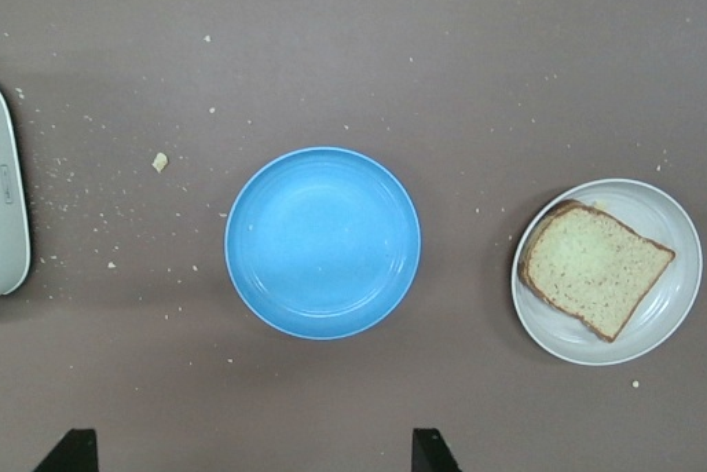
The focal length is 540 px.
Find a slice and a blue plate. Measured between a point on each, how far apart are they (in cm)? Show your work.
Slice: at (583, 260), depth ≈ 54.7 cm
Blue plate: at (323, 229), depth ≈ 55.5 cm
Gap in the image plane ≈ 27.0 cm
Depth gap = 55.5 − 54.7 = 0.8 cm
Straight-line distance = √(gap in the image plane² + depth gap²) = √(27.0² + 0.8²) = 27.0 cm
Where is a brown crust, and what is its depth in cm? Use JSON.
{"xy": [566, 205], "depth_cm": 54.0}
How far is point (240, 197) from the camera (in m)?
0.529
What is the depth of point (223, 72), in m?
0.533
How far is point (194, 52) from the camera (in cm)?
52.9
